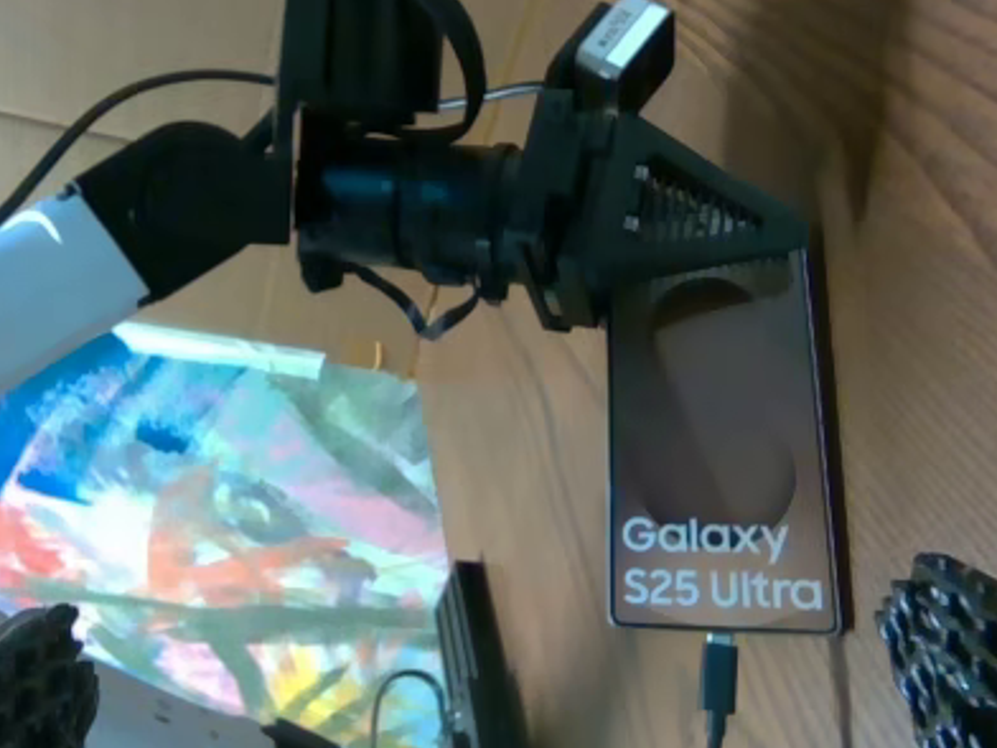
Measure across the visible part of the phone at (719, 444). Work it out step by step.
Physical span ≈ 7.8 cm
Edges: (612, 447), (833, 442)
Span in pixels = √((833 - 612)² + (447 - 442)²) = 221 px
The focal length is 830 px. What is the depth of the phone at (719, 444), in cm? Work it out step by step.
Distance from the camera = focal length · physical span / span in pixels = 830 · 7.8 / 221 = 29.3 cm
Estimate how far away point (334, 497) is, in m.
1.082
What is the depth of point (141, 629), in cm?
118.0
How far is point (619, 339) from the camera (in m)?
0.325
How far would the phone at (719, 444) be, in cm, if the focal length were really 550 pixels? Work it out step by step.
Distance from the camera = focal length · physical span / span in pixels = 550 · 7.8 / 221 = 19.4 cm
